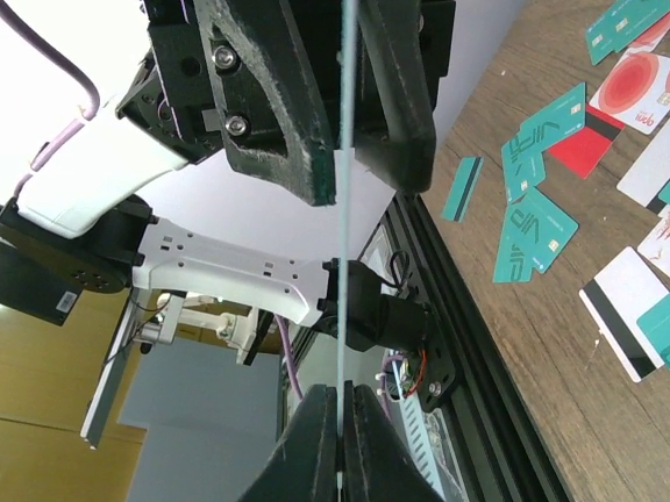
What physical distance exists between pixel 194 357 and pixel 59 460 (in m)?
1.22

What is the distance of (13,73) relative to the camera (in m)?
0.62

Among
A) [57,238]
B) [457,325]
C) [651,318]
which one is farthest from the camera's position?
[457,325]

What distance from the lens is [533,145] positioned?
47.5 cm

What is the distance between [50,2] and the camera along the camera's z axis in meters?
0.56

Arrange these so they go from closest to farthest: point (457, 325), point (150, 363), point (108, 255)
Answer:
point (108, 255), point (457, 325), point (150, 363)

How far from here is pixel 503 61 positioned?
0.59 meters

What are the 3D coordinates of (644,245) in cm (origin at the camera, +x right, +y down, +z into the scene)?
(22.2, -0.4, 32.2)

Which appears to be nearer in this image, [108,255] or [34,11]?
[108,255]

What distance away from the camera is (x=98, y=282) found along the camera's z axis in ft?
1.45

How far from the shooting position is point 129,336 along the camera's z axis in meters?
0.91

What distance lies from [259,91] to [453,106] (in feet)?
2.12

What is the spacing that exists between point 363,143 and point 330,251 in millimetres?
730

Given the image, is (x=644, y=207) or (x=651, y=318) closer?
(x=651, y=318)

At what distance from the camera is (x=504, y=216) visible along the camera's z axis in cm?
48.7

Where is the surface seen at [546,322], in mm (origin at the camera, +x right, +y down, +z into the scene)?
(182, 61, 390)

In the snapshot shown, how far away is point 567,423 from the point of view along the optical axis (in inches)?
13.38

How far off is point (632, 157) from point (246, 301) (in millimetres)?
378

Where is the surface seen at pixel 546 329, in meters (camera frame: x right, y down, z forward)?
(0.181, 0.067, 0.388)

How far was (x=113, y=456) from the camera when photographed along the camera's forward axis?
3228 mm

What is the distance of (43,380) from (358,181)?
321.4cm

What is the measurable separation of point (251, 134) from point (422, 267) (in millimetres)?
505

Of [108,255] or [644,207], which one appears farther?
[108,255]
